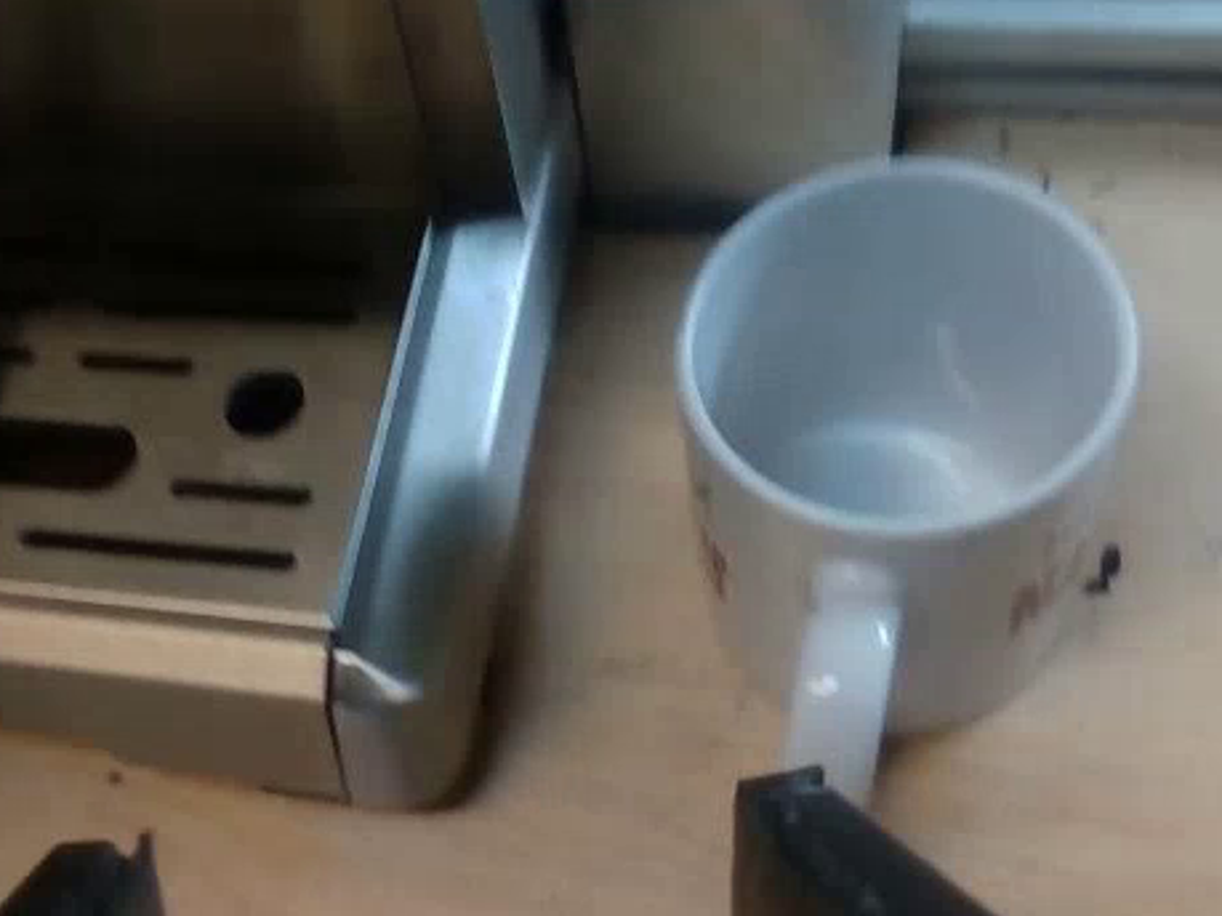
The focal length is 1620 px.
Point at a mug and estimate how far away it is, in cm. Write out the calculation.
Position in the image: (919, 430)
Edge pixels: (877, 162), (963, 725)
Span in pixels = √((963 − 877)² + (725 − 162)²) = 570 px
Physical span ≈ 12.5 cm
Depth = focal length × physical span / span in pixels = 1620 × 12.5 / 570 = 35.5 cm
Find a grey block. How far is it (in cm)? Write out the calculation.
Position in the image: (730, 43)
Edge pixels: (571, 50), (901, 50)
Span in pixels = 901 − 571 = 330 px
Physical span ≈ 7.7 cm
Depth = focal length × physical span / span in pixels = 1620 × 7.7 / 330 = 37.8 cm
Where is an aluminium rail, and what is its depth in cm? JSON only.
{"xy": [1063, 30], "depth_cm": 40.3}
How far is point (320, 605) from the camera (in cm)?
34.6
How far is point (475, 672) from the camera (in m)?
0.364
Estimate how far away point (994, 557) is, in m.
0.294
